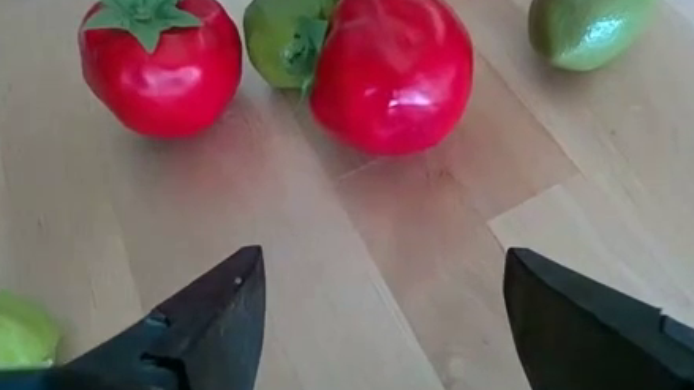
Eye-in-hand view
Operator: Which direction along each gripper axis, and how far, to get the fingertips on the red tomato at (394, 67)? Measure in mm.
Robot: In the end effector's own frame, reaching the red tomato at (394, 67) takes a move of 9 millimetres to the right, 33 millimetres up and 93 millimetres forward.
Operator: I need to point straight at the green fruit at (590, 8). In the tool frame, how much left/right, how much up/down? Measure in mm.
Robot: It's 92 millimetres to the right and 52 millimetres up in the gripper's frame.
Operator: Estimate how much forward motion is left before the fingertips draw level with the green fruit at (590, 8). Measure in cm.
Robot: Roughly 13.0 centimetres ahead of the tips.
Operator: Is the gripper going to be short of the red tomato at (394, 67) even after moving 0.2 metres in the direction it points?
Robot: no
